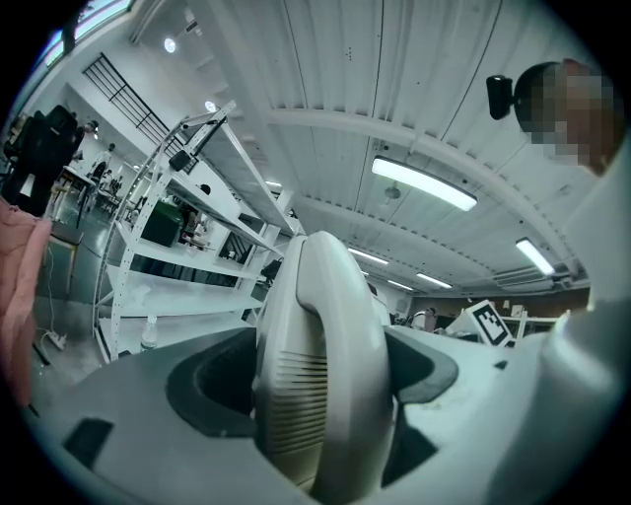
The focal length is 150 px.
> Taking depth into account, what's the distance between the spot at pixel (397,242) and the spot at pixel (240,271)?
Approximately 3.52 meters.
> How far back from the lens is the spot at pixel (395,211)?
Approximately 2.48 meters.
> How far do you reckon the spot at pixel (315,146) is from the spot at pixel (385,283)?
Approximately 5.24 meters.
